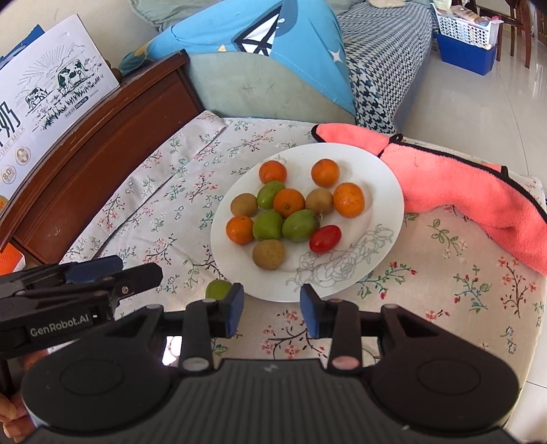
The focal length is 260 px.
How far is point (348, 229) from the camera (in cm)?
23.2
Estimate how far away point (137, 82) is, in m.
0.344
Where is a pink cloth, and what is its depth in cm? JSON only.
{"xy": [434, 179], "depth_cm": 20.2}
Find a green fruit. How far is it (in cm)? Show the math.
Position in the image: (299, 227)
Edges: (288, 239), (312, 211)
Size in the image = √((312 - 288)² + (239 - 211)²) = 37 px
Actual size ≈ 3.4 cm
Depth = focal length × actual size / size in the image = 260 × 3.4 / 37 = 23.9 cm
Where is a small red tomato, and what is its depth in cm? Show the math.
Position in the image: (327, 236)
Edges: (310, 248), (340, 229)
Size in the image = √((340 - 310)² + (248 - 229)²) = 36 px
Actual size ≈ 3.1 cm
Depth = focal length × actual size / size in the image = 260 × 3.1 / 36 = 22.4 cm
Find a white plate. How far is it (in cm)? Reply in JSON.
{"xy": [369, 235], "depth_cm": 21.2}
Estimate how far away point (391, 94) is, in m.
0.535
